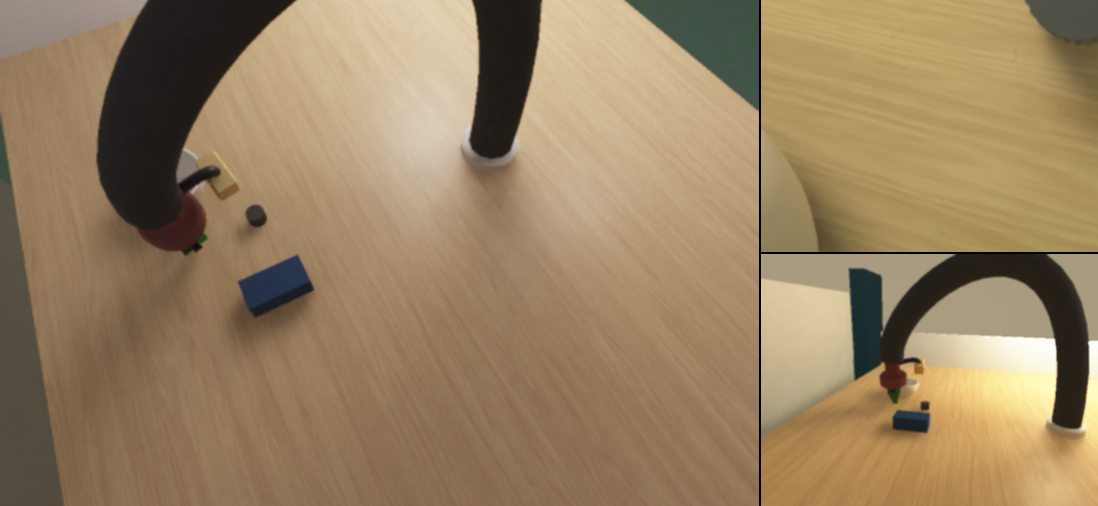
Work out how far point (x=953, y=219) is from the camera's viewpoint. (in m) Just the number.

0.128

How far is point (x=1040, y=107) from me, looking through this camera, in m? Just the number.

0.114

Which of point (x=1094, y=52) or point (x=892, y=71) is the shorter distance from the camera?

point (x=1094, y=52)

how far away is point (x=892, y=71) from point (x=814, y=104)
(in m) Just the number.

0.029

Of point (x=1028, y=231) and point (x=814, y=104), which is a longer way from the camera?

point (x=814, y=104)

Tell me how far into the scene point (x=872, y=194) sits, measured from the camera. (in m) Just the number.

0.137

